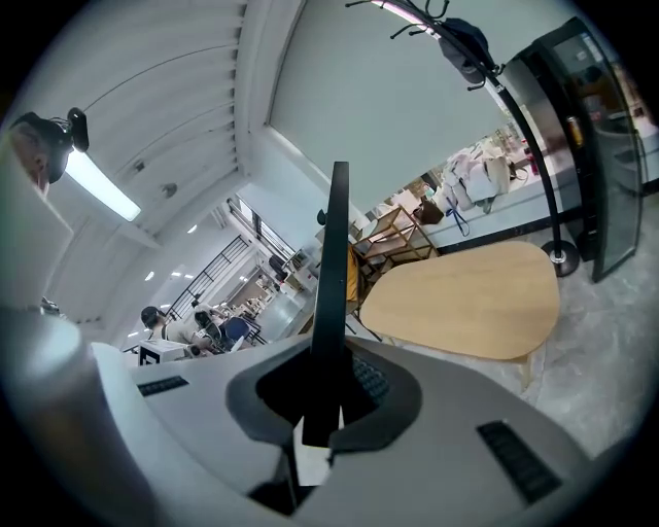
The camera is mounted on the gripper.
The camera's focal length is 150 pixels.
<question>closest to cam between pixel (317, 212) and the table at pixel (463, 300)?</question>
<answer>table at pixel (463, 300)</answer>
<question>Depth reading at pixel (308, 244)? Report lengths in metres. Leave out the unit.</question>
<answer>3.12</answer>
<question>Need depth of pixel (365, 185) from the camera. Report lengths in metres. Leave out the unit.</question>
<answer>1.63</answer>
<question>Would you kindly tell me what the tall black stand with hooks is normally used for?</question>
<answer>It is normally used for hanging up coats, hats and bags.</answer>
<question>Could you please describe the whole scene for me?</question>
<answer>This is a tilted, fisheye view of a bright indoor workspace with a high white ceiling and a grey floor. Furniture and assorted items stand along a pale wall on the right, while people and a busy work area can be seen on the left. Part of a grey and black device fills the foreground.</answer>
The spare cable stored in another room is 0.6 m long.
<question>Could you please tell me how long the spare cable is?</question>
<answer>0.6 m</answer>
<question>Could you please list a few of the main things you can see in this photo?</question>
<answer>Wooden-topped table, coat stand, glass-doored cabinet, people, ceiling light</answer>
